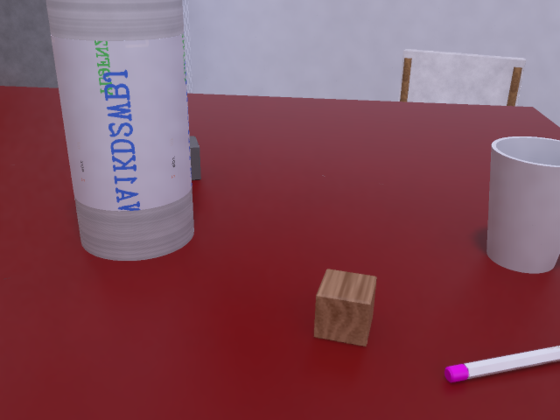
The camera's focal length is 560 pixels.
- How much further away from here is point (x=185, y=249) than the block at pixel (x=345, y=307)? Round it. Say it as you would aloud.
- eleven centimetres
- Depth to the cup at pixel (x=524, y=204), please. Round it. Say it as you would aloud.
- thirty-eight centimetres
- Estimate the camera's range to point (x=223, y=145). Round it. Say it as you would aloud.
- sixty-six centimetres
